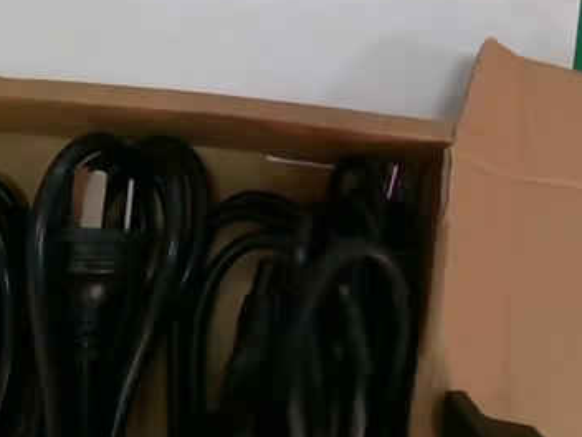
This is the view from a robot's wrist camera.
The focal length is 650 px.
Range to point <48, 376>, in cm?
Around 19.5 cm.
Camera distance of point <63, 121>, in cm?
Somewhere near 21.2 cm.
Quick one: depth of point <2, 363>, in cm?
Maybe 20.5 cm.
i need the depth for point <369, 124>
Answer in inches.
Somewhere near 8.0 in.
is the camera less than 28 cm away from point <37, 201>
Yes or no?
Yes.
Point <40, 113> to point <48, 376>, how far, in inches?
Roughly 3.2 in in a straight line.
